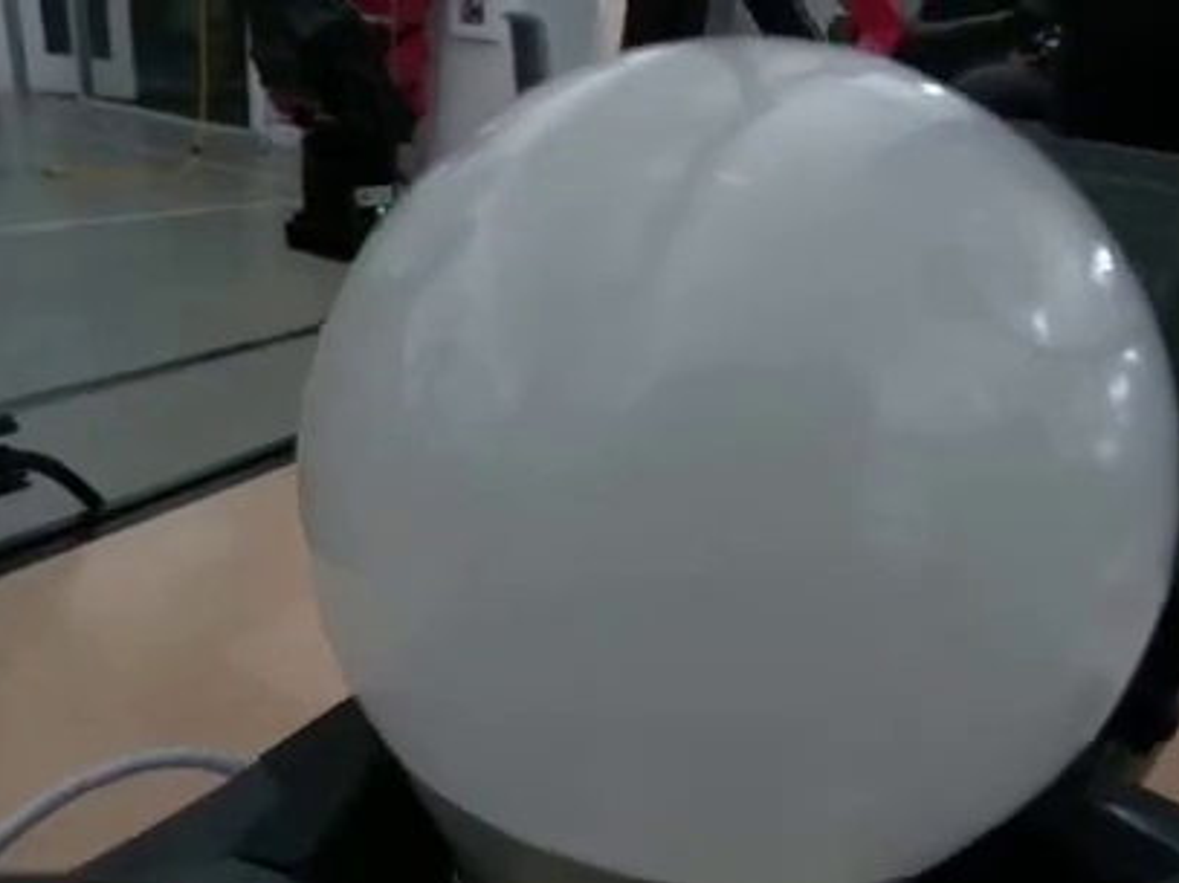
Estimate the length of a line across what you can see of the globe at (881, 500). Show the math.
Real size ≈ 5.4 cm
Edge pixels: (333, 651), (1177, 420)
Size in pixels = √((1177 − 333)² + (651 − 420)²) = 875 px
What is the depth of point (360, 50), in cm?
57.6
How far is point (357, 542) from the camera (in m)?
0.06
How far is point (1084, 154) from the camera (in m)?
0.11
